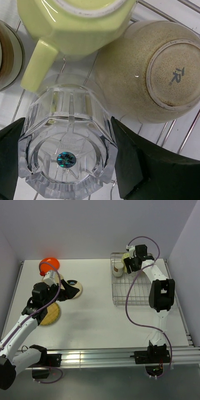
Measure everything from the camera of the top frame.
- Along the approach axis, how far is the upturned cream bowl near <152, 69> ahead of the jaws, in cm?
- 2.6 cm
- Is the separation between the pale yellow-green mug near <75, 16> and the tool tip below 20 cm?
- Yep
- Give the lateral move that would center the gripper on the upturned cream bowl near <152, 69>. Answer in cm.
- 6.6 cm to the right
